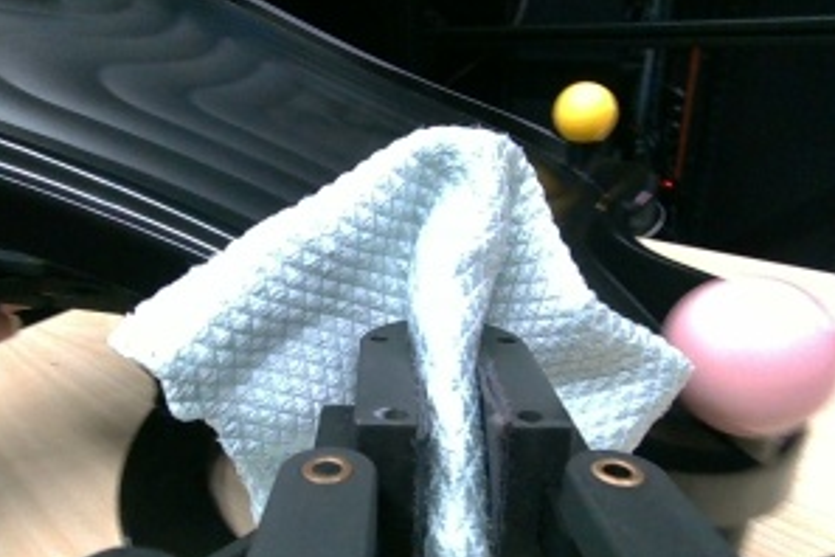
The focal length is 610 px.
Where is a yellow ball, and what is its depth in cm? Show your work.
Pixel: (586, 113)
Opposite edges: (584, 82), (584, 142)
Apparent size = 142 - 82 = 60 px
Actual size ≈ 3.0 cm
Distance from the camera = focal length · actual size / apparent size = 610 · 3.0 / 60 = 30.5 cm
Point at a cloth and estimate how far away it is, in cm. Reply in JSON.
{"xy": [423, 246], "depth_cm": 9.7}
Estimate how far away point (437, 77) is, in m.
1.362
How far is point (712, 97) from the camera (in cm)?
152.0
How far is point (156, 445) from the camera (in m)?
0.313
